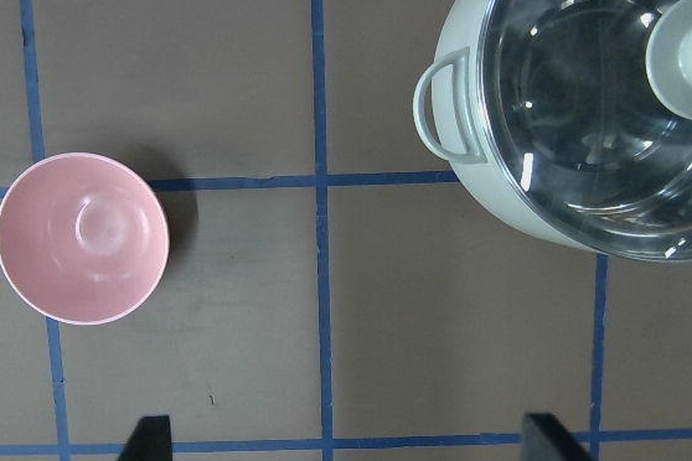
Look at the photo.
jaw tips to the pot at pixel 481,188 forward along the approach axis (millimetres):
265
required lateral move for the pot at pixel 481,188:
right
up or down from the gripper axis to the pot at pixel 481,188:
up
